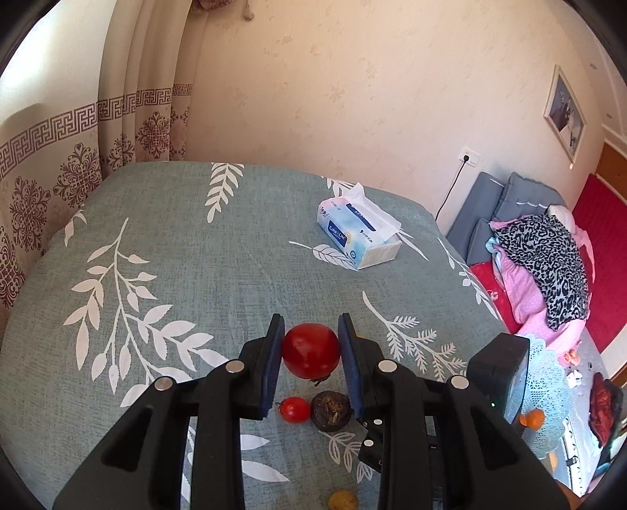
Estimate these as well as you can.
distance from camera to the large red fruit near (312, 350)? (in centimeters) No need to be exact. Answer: 11 cm
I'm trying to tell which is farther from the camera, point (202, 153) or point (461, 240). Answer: point (461, 240)
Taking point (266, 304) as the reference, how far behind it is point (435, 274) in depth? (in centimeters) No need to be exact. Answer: 13 cm
